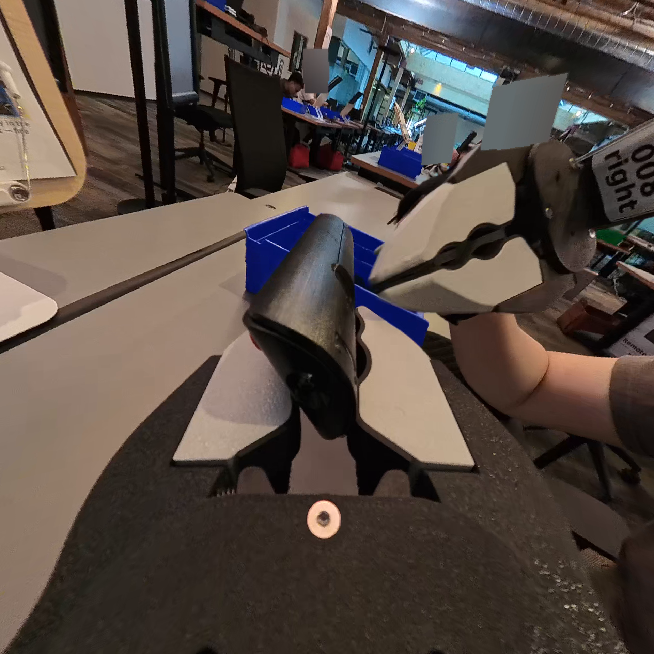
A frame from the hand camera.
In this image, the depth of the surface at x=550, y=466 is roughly 1354 millimetres.
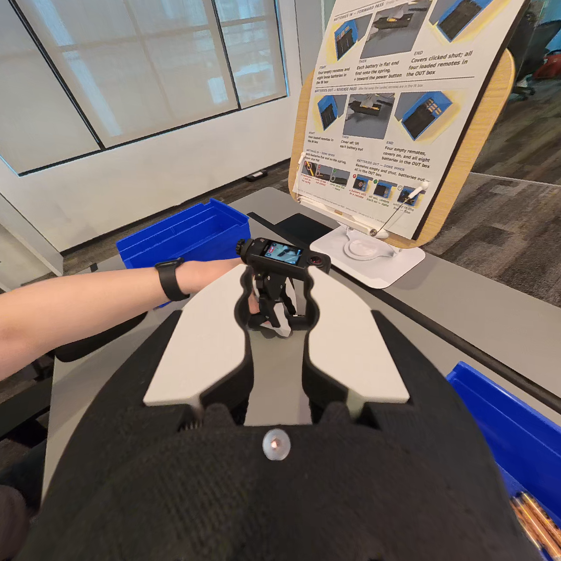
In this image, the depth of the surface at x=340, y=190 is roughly 427 millimetres.
